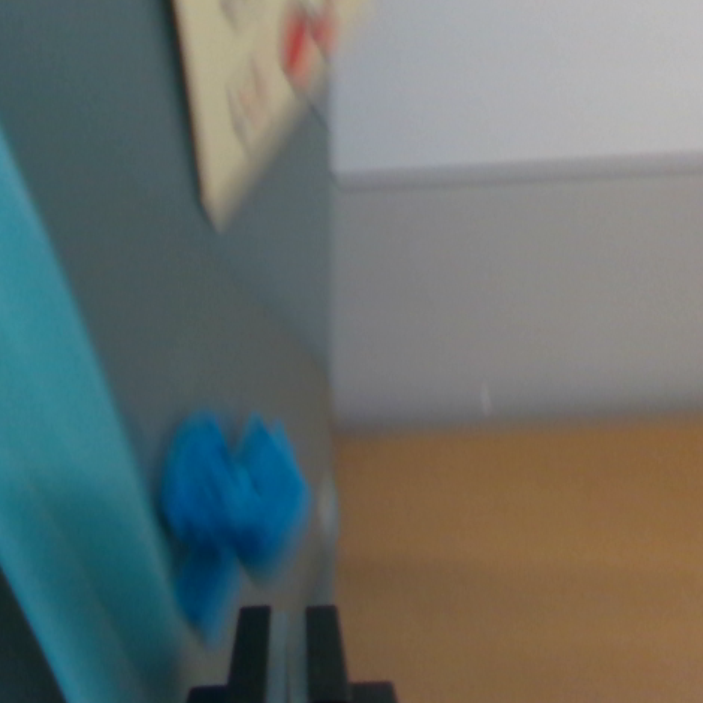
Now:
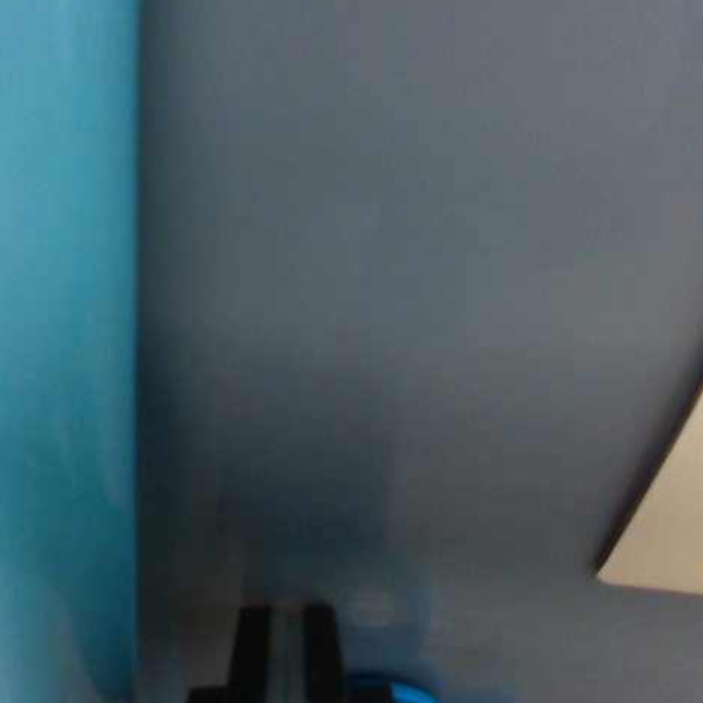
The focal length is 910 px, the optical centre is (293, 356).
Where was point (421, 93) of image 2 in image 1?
out of view
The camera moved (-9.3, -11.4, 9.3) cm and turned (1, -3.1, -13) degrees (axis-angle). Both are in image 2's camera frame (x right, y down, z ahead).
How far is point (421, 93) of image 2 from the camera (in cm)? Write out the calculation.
Same point in image 1: out of view, so can't triangulate
Estimated depth ~ 10.7 cm
